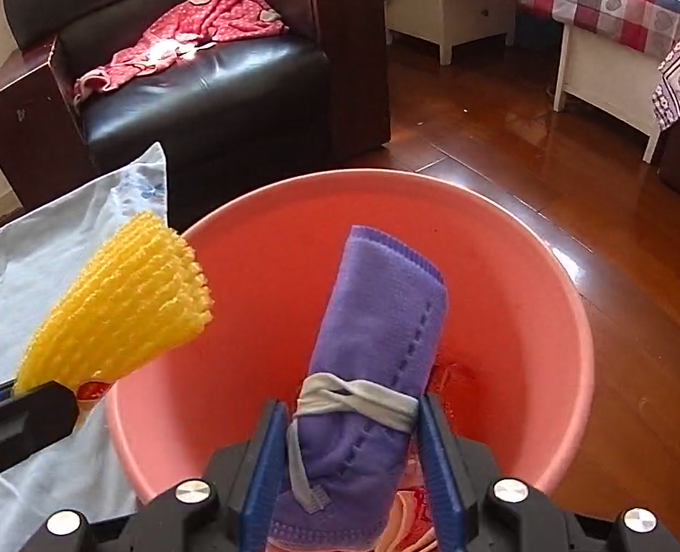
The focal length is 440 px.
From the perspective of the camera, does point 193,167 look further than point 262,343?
Yes

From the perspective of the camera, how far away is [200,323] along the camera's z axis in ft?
0.395

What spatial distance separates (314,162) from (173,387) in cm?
93.1

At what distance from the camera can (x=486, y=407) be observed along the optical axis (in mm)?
273

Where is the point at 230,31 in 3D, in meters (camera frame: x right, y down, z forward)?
(-0.281, -0.626, 0.988)

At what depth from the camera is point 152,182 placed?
14.13 inches

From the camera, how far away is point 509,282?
0.236 meters

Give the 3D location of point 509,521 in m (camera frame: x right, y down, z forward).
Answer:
(0.032, 0.046, 0.070)

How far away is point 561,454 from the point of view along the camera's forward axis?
13.7 cm

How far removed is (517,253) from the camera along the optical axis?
0.733 feet

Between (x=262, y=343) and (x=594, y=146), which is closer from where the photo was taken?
(x=262, y=343)

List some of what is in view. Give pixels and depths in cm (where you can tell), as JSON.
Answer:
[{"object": "rolled purple cloth", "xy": [386, 368], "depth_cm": 12.0}, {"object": "grey band", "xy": [357, 400]}, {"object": "pink basin", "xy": [501, 224], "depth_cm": 22.9}]

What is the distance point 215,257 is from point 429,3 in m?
1.640

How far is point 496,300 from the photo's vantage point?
250 millimetres

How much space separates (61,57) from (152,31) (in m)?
0.283

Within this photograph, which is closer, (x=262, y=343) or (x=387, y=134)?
(x=262, y=343)

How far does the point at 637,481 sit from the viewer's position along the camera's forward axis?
0.539 meters
